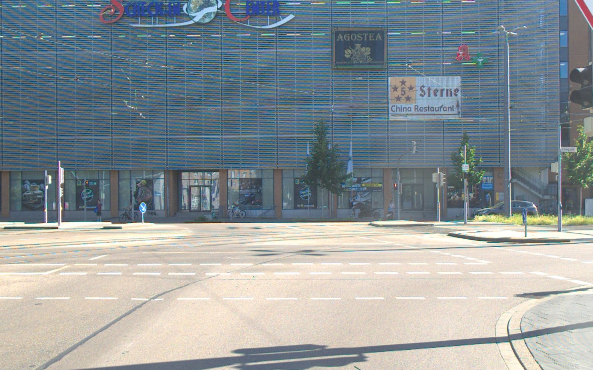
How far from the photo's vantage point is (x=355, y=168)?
6303cm

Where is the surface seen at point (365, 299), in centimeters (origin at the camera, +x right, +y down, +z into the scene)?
(108, 170, 1002)

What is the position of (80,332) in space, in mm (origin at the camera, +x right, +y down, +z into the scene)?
(-2428, 1585, 7306)

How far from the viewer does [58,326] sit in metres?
7.70

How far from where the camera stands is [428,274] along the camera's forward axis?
1308 cm

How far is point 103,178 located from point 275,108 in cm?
1826

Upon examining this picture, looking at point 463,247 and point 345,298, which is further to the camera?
point 463,247

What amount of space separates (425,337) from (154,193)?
58.6 metres

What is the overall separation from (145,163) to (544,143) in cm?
3867

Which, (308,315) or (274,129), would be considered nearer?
(308,315)

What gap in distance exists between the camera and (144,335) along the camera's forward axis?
7.30 m

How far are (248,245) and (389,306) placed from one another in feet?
37.1

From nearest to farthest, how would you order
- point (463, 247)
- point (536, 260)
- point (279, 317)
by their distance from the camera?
point (279, 317)
point (536, 260)
point (463, 247)

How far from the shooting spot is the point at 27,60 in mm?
66658

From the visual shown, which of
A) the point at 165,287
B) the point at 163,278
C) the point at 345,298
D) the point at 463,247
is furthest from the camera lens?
the point at 463,247

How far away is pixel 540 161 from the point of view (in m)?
62.4

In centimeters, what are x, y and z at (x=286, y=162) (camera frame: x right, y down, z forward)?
(-98, -211, 6263)

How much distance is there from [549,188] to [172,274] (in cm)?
5867

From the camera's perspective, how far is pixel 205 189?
65625mm

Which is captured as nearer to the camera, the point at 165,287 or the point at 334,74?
the point at 165,287

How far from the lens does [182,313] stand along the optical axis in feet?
28.5

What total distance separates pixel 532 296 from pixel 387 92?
175ft

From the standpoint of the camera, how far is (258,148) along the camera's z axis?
62.9m
